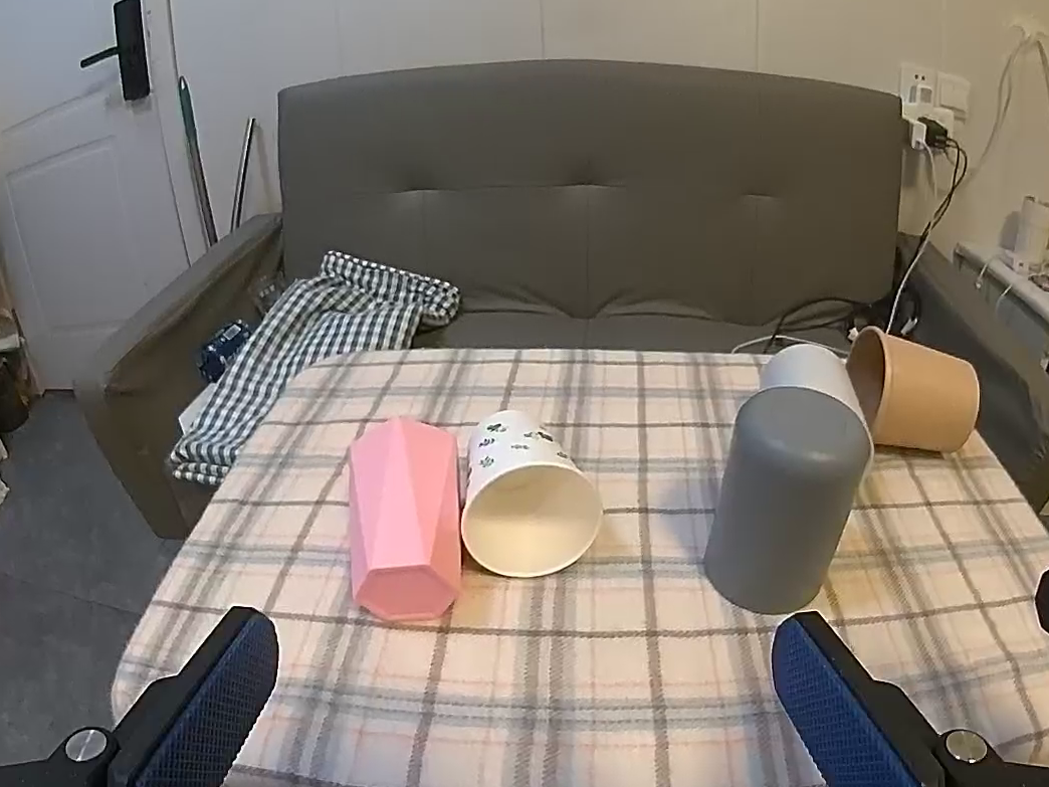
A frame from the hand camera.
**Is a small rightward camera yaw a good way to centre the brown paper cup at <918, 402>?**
yes

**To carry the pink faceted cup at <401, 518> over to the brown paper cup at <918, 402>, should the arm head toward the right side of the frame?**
yes

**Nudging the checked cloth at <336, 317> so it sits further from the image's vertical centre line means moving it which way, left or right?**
left

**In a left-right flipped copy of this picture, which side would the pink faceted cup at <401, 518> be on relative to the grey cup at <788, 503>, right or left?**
right

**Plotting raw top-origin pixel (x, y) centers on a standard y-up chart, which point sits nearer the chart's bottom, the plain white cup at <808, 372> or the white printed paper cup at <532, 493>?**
the plain white cup

